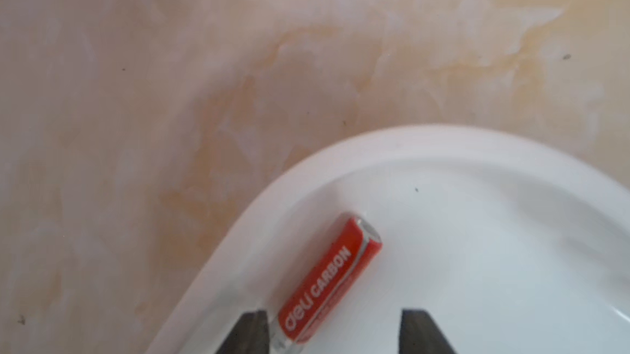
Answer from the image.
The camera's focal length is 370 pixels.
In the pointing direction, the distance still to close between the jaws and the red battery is 26 millimeters.
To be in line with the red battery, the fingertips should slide 4 millimeters to the right.
